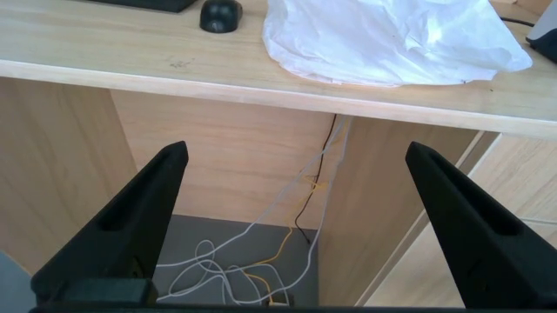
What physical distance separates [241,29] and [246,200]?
0.83 meters

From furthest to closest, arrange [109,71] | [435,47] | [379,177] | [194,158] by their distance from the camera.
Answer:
[194,158] > [379,177] > [109,71] > [435,47]

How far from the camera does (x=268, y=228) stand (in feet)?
3.99

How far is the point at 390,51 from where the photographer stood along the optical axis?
0.888 feet

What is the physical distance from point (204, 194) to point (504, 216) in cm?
111.4

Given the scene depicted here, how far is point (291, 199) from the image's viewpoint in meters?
1.10

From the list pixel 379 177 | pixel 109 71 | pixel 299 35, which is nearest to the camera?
pixel 109 71

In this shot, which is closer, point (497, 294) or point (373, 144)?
point (497, 294)

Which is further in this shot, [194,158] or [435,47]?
[194,158]

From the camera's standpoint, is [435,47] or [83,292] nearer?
[83,292]

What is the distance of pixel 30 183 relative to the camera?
627 mm

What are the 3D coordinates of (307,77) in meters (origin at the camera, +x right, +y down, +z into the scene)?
(0.030, -0.084, 0.301)

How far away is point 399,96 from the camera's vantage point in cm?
27.7

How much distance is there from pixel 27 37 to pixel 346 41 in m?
0.34

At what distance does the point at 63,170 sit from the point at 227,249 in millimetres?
642

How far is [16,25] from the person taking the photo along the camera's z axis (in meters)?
0.34

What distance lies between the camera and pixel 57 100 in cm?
66.2

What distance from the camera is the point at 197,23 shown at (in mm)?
392

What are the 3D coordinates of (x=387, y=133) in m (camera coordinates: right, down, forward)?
(0.214, -0.050, 0.570)

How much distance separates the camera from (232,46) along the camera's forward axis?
34.3cm

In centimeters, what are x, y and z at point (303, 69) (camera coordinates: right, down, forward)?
(2.6, -9.4, 30.3)

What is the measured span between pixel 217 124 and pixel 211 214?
1.605 ft

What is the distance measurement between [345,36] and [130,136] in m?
0.86
